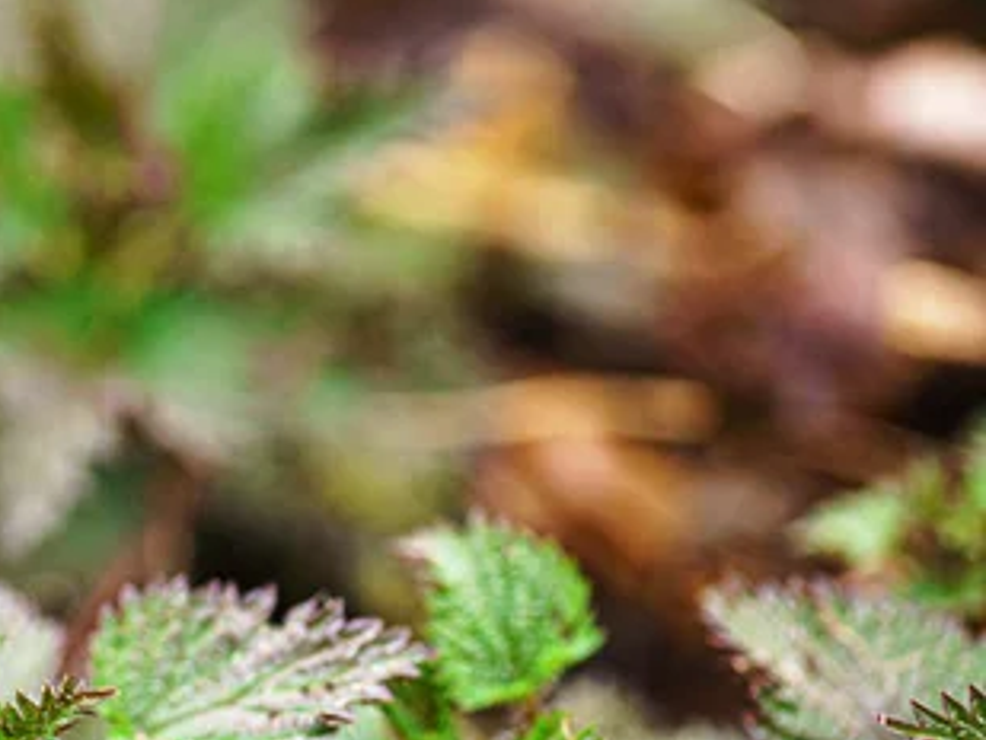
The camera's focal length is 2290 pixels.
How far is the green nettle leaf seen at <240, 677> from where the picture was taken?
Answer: About 0.236 metres.
